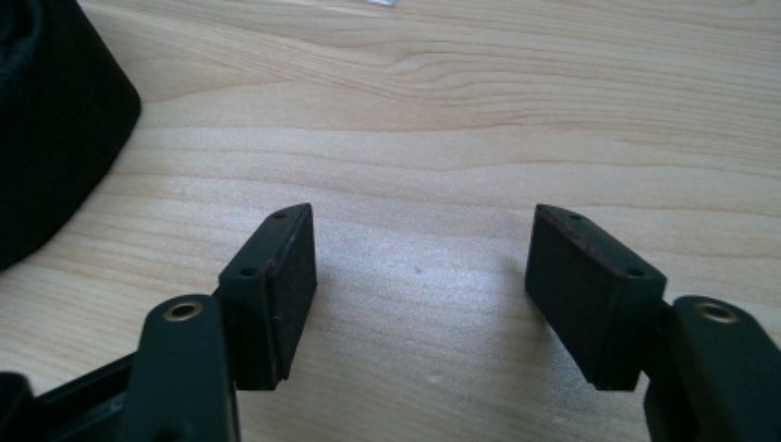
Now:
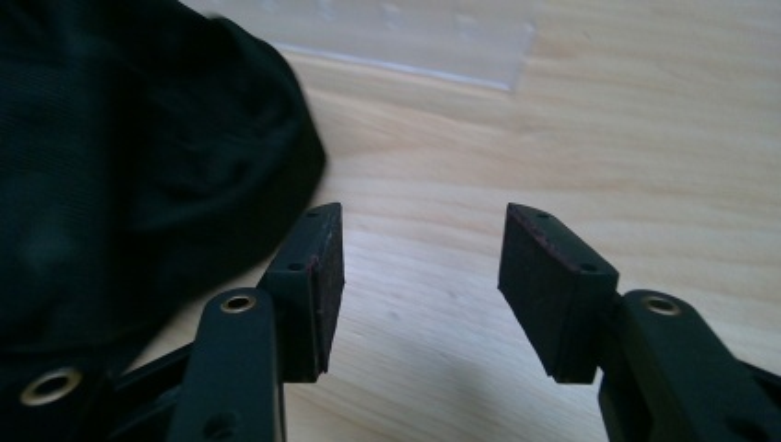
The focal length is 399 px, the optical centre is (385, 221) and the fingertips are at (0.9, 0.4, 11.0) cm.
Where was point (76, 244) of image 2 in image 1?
out of view
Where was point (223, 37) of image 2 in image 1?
out of view
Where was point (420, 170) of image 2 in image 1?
[269, 112]
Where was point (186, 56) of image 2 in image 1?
out of view
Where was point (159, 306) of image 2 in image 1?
out of view
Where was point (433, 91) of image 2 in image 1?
[293, 9]
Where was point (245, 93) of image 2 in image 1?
out of view
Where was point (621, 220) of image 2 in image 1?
[518, 163]
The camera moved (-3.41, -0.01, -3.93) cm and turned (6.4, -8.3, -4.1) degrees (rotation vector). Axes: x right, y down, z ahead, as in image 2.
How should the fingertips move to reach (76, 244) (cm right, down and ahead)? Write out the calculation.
Same point in image 1: out of view, so can't triangulate
Depth ≈ 12.8 cm
Right of the camera ≈ -10.1 cm
Down from the camera ≈ 0.7 cm
From the fingertips = (right, down, depth) - fingertips = (-10.1, 0.7, 12.8) - (0.9, 0.4, 11.0) = (-11.0, 0.3, 1.8) cm
Would the fingertips close on that exact spot? no
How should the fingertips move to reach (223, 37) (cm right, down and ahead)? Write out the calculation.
Same point in image 1: out of view, so can't triangulate
Depth ≈ 15.6 cm
Right of the camera = (x - centre x) · depth / focal length = (223 - 385) · 15.6 / 399 = -6.3 cm
Down from the camera = (y - centre y) · depth / focal length = (37 - 221) · 15.6 / 399 = -7.2 cm
From the fingertips = (right, down, depth) - fingertips = (-6.3, -7.2, 15.6) - (0.9, 0.4, 11.0) = (-7.2, -7.6, 4.6) cm
Would the fingertips close on that exact spot? no
